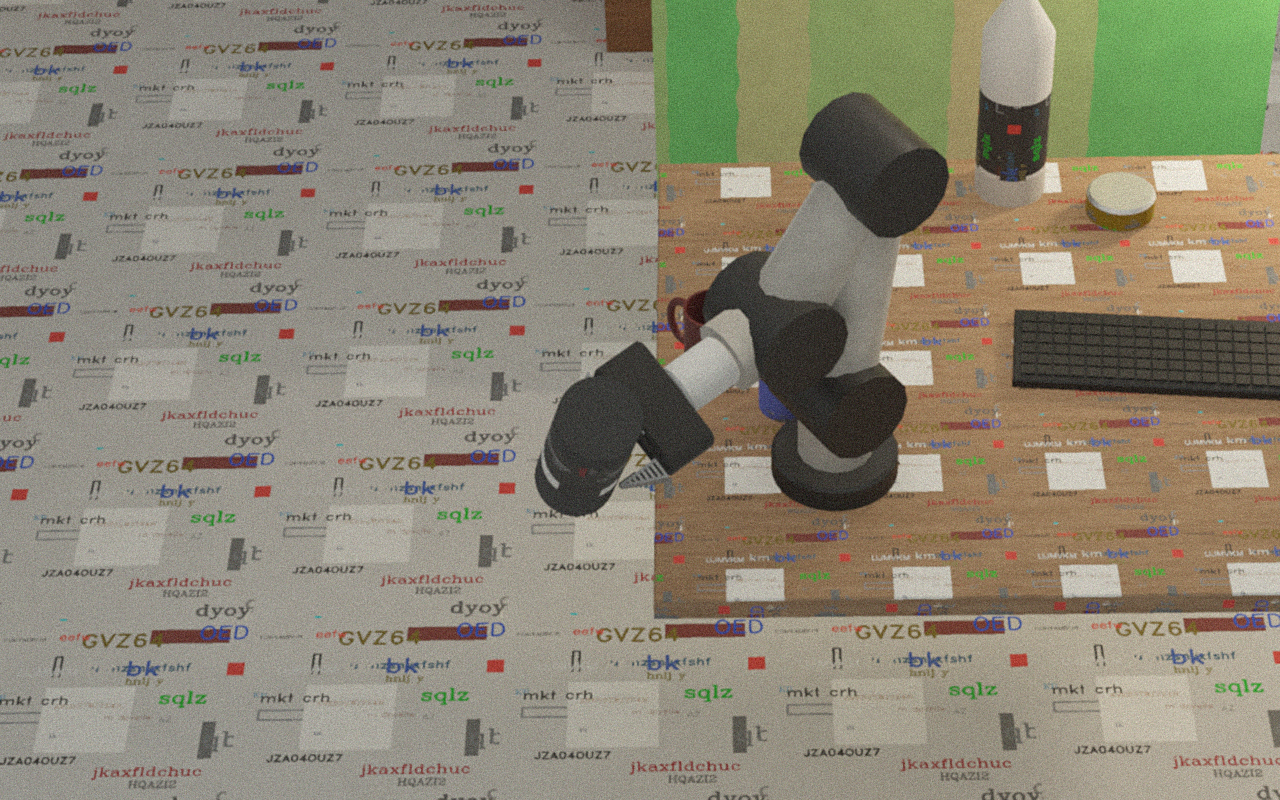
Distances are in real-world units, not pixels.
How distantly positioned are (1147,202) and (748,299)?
28.80 inches

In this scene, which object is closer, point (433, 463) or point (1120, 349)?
point (1120, 349)

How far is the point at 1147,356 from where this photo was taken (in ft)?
11.826

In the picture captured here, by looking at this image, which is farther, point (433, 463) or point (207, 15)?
point (207, 15)

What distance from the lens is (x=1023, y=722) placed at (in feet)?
13.360

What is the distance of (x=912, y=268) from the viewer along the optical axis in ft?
12.357

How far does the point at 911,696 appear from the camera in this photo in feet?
13.494

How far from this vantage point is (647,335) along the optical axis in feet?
15.386

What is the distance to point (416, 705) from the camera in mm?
4126

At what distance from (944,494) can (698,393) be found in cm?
35.9

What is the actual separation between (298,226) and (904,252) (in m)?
1.426

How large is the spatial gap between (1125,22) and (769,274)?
1.053 m

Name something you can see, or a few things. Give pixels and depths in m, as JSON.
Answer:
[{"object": "bottle", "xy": [588, 445], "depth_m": 3.098}]

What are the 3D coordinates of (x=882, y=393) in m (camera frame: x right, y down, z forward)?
(0.265, -0.007, 3.368)

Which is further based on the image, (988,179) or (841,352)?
(988,179)

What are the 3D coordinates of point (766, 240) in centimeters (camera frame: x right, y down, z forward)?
(15.6, -19.7, 381.6)

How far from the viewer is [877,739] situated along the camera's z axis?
4057 millimetres

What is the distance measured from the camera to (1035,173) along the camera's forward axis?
150.70 inches
